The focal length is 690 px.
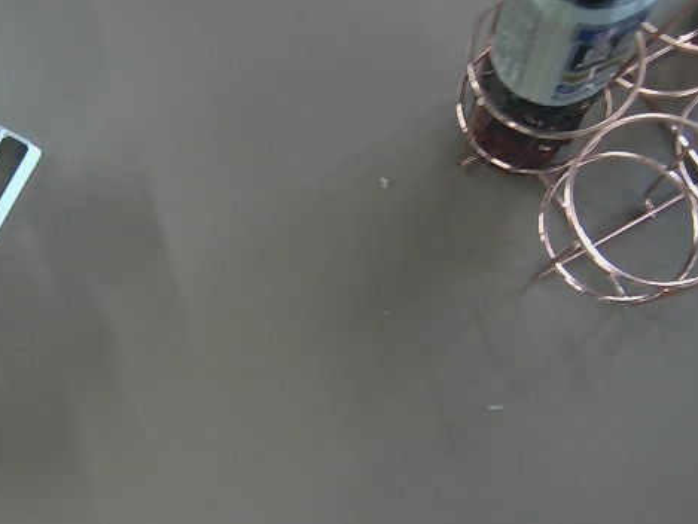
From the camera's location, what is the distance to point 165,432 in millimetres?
444

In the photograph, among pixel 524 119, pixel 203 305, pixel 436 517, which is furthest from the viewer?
pixel 203 305

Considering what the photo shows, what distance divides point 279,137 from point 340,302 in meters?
0.12

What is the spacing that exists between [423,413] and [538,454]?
2.89 inches

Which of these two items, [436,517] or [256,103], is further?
[256,103]

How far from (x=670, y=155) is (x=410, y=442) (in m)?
0.25

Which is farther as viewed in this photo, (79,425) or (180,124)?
(180,124)

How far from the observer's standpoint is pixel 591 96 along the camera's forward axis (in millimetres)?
362

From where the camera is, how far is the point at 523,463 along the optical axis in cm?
43.1

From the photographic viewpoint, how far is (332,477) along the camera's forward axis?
1.426 feet

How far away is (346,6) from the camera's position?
0.49m

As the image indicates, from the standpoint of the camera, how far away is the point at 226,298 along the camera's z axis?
459mm

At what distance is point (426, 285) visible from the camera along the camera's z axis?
0.45 m

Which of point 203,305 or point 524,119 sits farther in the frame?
point 203,305

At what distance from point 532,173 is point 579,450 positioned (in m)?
0.17

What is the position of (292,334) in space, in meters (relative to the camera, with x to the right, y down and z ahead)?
(-0.037, 0.048, 0.453)

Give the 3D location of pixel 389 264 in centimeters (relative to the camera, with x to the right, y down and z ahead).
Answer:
(2.6, 0.2, 45.8)

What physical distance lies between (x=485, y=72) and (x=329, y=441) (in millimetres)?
240

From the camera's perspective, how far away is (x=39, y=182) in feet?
1.58

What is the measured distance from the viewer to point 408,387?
1.453 feet

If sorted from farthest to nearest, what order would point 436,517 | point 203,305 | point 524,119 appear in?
point 203,305
point 436,517
point 524,119

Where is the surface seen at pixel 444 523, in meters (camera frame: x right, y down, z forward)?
(0.059, 0.161, 0.427)

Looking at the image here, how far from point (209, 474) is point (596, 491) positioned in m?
0.24
